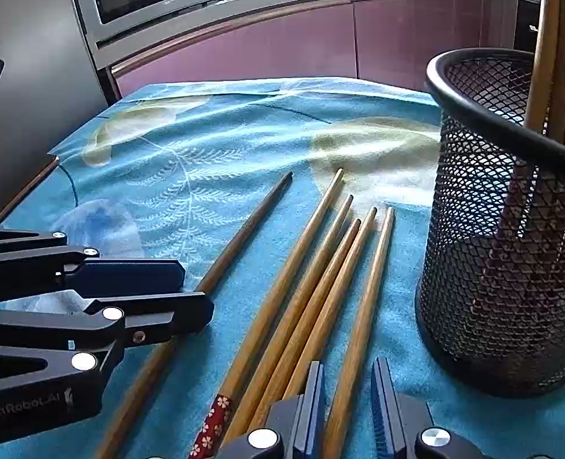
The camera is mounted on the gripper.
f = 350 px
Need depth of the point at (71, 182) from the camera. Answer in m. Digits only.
0.307
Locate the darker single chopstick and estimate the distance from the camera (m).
(228, 256), 0.177 m
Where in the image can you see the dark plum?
dark plum not visible
